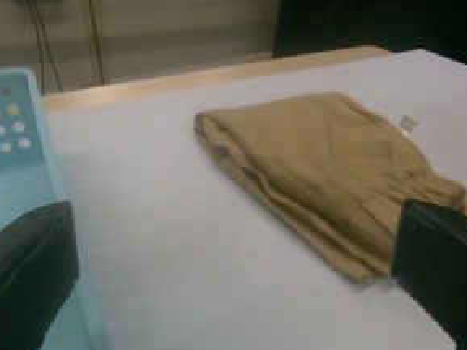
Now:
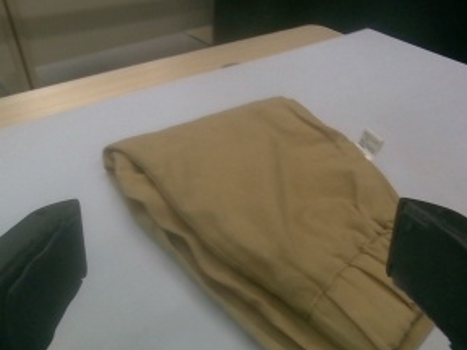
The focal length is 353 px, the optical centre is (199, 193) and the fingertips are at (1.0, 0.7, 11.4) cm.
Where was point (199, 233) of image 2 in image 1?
[267, 170]
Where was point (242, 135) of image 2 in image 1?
[302, 113]
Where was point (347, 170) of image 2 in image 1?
[386, 140]
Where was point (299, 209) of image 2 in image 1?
[344, 163]
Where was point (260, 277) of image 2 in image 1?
[311, 198]
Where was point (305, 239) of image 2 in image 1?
[348, 176]
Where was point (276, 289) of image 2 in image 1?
[323, 205]
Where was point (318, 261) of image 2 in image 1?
[357, 187]
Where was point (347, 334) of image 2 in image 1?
[375, 233]
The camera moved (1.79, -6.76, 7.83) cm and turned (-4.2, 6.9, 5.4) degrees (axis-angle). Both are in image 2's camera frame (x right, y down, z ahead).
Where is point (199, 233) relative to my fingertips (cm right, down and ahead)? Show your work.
Same point in image 1: (267, 170)
Lens distortion: small
Corrected for the turn = (267, 170) rotated by (4.2, -6.9, -5.4) degrees = (220, 140)
Parallax in y = 140 - 233 = -93 px
Pixels from centre = 140 - 193 = -53 px
Depth = (focal length × move down - pixels from centre × move ahead) / parallax = (353 × (-6.76) - (-53) × 7.83) / (-93) = (-2386.28 - (-414.99)) / (-93) = -1971.29 / (-93) = 21.2 cm
Right of the camera = (x - centre x) × depth / focal length = (199 - 199) × 21.2 / 353 = 0.0 cm
Down from the camera = (y - centre y) × depth / focal length = (233 - 193) × 21.2 / 353 = 2.4 cm
Offset = (right, down, depth) - fingertips = (0.0, 2.4, 21.2) - (1.0, 0.7, 11.4) = (-1.0, 1.7, 9.8) cm
If I closed now, would that point be between the fingertips? no
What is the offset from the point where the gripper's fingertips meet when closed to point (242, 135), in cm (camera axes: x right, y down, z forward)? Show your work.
Same point in image 1: (302, 113)
Lens distortion: small
Corrected for the turn = (302, 113) rotated by (4.2, -6.9, -5.4) degrees = (250, 80)
Parallax in y = 80 - 135 = -55 px
Pixels from centre = 80 - 193 = -113 px
Depth = (focal length × move down - pixels from centre × move ahead) / parallax = (353 × (-6.76) - (-113) × 7.83) / (-55) = (-2386.28 - (-884.79)) / (-55) = -1501.49 / (-55) = 27.3 cm
Right of the camera = (x - centre x) × depth / focal length = (242 - 199) × 27.3 / 353 = 3.3 cm
Down from the camera = (y - centre y) × depth / focal length = (135 - 193) × 27.3 / 353 = -4.5 cm
Offset = (right, down, depth) - fingertips = (3.3, -4.5, 27.3) - (1.0, 0.7, 11.4) = (2.3, -5.2, 15.9) cm
If I closed now, would that point be between the fingertips? no
